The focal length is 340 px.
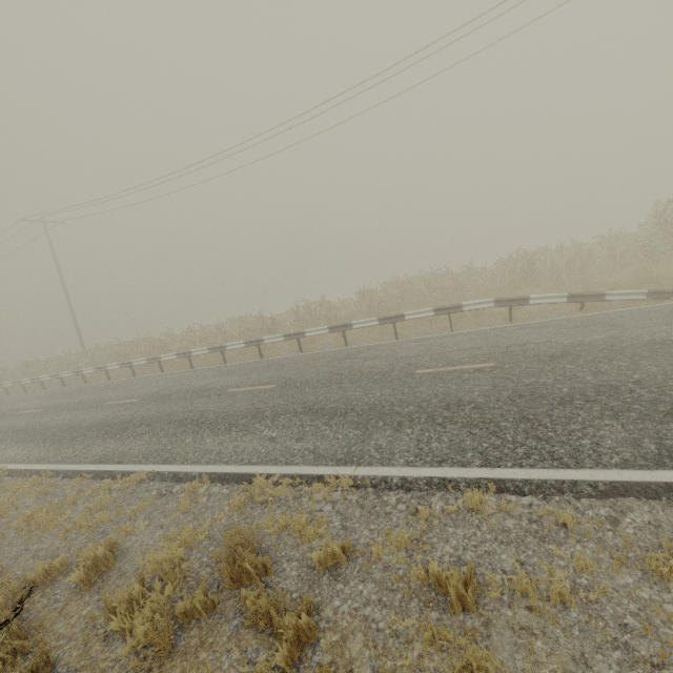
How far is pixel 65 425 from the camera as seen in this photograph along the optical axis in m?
11.2

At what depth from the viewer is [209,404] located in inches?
381

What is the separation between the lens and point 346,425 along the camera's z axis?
655 centimetres

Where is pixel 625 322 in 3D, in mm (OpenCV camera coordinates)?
(7064, -347, 8234)

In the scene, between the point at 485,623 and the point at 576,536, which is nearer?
the point at 485,623

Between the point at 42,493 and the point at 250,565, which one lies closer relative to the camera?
the point at 250,565

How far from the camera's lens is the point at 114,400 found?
1294cm

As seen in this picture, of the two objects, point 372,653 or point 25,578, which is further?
point 25,578

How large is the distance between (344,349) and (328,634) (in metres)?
9.58

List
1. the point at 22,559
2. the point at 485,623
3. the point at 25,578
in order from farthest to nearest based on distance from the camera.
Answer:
the point at 22,559, the point at 25,578, the point at 485,623

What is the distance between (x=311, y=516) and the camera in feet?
15.2

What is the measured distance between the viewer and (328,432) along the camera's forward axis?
21.2 ft

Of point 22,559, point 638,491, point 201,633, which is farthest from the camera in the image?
point 22,559

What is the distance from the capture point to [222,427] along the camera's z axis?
7.91 m

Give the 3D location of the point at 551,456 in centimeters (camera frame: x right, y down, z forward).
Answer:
(284, 159, 444)

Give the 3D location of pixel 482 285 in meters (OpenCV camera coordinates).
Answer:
(7.47, -2.62, 17.27)

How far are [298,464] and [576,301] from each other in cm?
979

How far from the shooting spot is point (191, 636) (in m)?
3.44

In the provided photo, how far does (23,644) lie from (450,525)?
4.91 m

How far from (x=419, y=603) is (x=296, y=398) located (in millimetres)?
5678

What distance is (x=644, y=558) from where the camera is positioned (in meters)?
3.12

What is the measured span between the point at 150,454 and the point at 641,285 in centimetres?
1542

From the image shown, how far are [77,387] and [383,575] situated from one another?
67.6 ft
